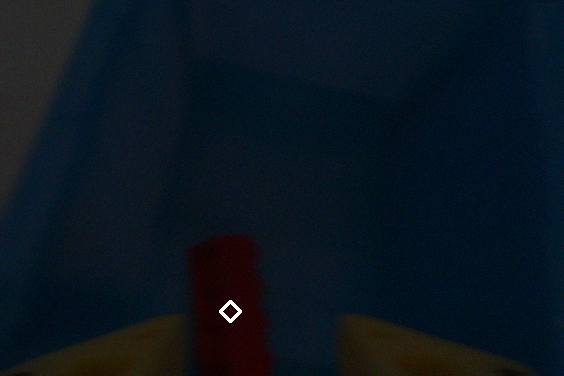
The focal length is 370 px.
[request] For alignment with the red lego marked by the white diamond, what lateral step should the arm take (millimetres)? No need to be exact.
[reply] left by 12 mm
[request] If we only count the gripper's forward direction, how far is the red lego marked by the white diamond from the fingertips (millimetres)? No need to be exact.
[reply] 41 mm
